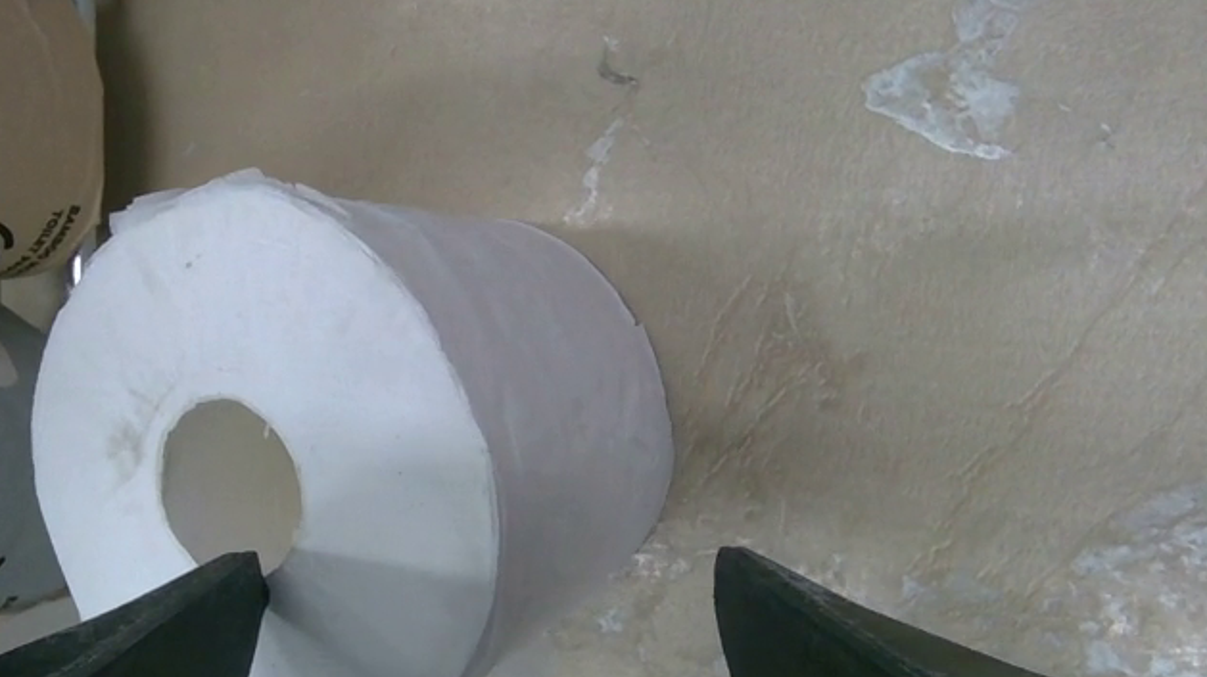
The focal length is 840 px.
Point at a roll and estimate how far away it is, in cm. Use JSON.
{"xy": [348, 390], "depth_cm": 14.0}
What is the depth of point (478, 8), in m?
0.234
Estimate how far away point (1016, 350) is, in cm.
18.1
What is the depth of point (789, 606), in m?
0.108
